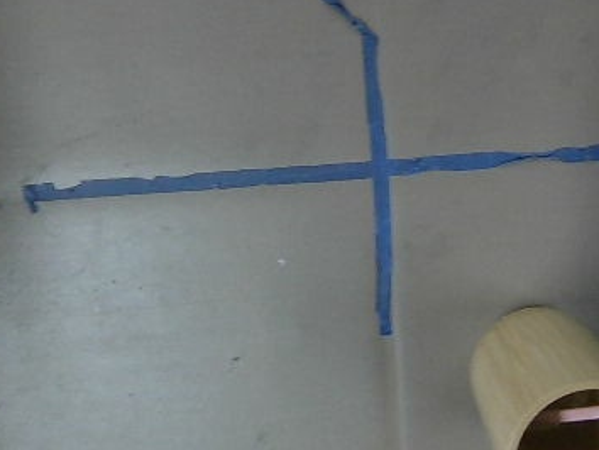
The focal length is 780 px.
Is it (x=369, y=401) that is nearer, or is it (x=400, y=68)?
(x=400, y=68)

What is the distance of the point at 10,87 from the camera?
18.36 inches

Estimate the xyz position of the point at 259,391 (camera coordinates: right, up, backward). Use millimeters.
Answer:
(-24, -101, -485)

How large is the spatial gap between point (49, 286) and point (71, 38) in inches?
5.74

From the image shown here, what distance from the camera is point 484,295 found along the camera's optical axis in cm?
46.3

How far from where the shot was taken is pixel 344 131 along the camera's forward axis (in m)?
0.453

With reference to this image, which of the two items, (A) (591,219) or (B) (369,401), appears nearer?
(A) (591,219)

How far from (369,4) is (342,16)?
1.7cm

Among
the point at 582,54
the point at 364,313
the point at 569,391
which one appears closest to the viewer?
the point at 569,391

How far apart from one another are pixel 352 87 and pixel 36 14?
18.2 cm

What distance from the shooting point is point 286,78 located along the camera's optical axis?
45.1cm

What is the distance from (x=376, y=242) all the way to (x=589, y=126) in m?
0.143

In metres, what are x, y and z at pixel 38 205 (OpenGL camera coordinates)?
(-0.151, 0.012, -0.477)

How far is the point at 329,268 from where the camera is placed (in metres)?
0.468

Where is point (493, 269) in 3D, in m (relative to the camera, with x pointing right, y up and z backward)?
(0.116, -0.027, -0.459)

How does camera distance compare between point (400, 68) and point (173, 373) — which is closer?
point (400, 68)

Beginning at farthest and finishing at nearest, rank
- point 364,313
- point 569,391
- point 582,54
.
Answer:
1. point 364,313
2. point 582,54
3. point 569,391

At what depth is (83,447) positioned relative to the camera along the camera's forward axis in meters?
0.501

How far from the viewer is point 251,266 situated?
0.472 meters

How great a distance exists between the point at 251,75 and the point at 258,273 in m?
0.116

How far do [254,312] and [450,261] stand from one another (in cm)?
12.1

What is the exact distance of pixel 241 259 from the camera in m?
0.472

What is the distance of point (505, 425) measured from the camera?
1.202ft
